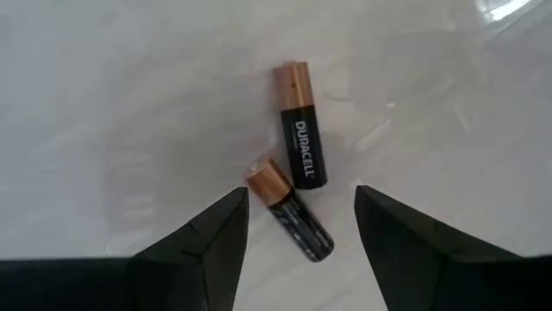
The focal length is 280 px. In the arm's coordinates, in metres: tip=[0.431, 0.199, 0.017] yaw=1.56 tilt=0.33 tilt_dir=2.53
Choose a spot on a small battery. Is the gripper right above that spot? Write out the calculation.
Small battery: at (297, 111)
Where the gripper would land: (298, 198)
Offset right in the picture ~ -0.002 m
Offset up in the picture ~ 0.035 m
Picture right, in the arm's axes = (cos(yaw), sin(yaw)) = (cos(1.56), sin(1.56)) = (0.011, 1.000)
Picture up, in the arm's axes = (-sin(yaw), cos(yaw)) = (-1.000, 0.011)
Move = offset right * picture right + offset up * picture up = -0.002 * (0.011, 1.000) + 0.035 * (-1.000, 0.011) = (-0.035, -0.002) m
Target = tip + move = (0.431, 0.199) + (-0.035, -0.002) = (0.396, 0.197) m
Length of the move = sqrt((-0.035)**2 + (-0.002)**2) = 0.035 m
Lined up (within 0.02 m)? 0.035 >= 0.02, so no
